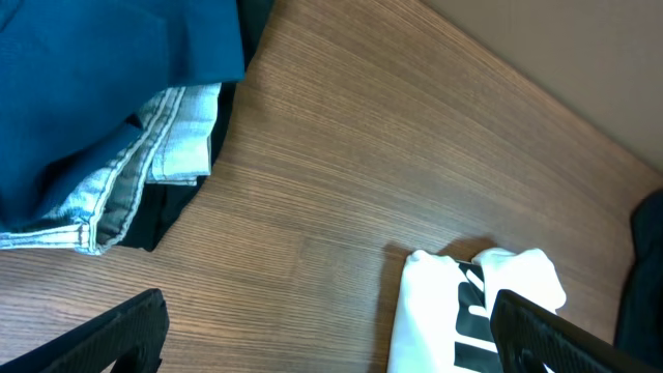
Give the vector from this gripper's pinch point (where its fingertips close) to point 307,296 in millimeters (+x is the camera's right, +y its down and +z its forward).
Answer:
(-21, 64, 206)

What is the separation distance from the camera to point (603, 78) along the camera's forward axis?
16.13 inches

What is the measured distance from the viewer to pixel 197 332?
0.853 feet

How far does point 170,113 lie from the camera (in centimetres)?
20.9

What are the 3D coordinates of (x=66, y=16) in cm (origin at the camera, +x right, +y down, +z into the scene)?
(-10.9, -7.1, 13.7)

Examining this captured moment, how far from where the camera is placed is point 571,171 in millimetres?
484

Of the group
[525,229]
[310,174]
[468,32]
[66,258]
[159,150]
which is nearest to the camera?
[159,150]

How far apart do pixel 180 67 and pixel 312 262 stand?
0.188 meters

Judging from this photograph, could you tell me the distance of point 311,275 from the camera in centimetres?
30.3

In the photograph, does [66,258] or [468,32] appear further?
[468,32]

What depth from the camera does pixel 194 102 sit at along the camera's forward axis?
215 mm

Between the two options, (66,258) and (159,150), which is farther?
(66,258)

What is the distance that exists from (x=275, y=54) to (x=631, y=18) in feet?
1.113

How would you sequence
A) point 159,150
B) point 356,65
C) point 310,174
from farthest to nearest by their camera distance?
point 356,65, point 310,174, point 159,150

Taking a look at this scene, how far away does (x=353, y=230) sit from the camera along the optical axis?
0.323 m

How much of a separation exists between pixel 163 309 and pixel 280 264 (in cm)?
19.9

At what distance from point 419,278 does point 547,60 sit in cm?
31.1

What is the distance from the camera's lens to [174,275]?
0.254 m

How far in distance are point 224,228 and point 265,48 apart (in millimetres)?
159

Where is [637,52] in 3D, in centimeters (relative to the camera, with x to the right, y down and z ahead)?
(32.6, -14.5, 35.5)

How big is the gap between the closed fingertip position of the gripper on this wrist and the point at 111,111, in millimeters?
141

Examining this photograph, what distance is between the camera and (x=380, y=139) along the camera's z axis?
341 millimetres

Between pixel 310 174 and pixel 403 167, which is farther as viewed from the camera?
pixel 403 167

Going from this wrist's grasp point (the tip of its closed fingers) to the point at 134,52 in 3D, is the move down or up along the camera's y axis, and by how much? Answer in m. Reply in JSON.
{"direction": "up", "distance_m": 0.097}

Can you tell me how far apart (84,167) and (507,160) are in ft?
1.413

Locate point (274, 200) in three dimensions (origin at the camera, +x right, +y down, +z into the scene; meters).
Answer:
(-0.050, 0.011, 0.291)

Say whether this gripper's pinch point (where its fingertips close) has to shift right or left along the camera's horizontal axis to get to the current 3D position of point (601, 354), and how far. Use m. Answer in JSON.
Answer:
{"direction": "right", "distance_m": 0.050}
